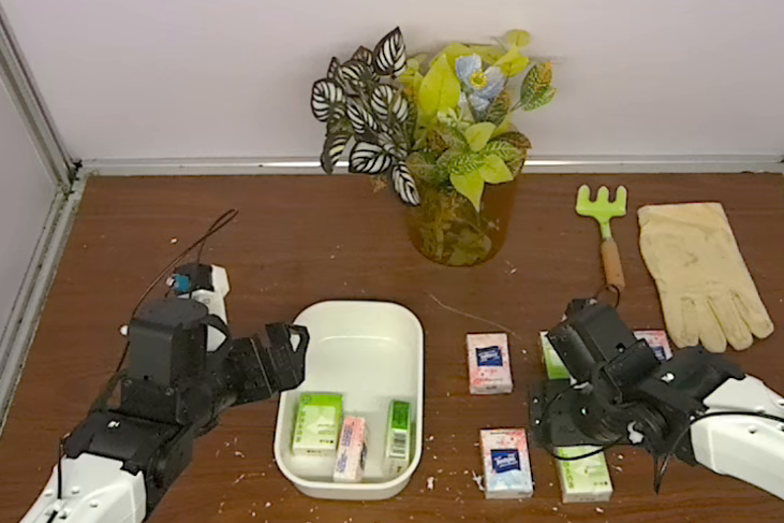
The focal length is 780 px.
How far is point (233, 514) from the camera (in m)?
0.888
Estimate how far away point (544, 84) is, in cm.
100.1
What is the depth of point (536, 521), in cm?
88.1
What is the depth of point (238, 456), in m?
0.935
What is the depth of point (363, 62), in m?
0.982
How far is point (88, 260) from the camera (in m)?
1.144
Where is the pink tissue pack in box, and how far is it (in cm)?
(508, 468), 89.1 cm
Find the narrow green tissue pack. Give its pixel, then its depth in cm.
(399, 454), 87.0 cm
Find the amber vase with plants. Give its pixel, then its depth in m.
(443, 120), 0.982 m
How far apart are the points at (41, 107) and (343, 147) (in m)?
0.518
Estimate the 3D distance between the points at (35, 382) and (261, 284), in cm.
31.6
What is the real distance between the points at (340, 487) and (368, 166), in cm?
37.2
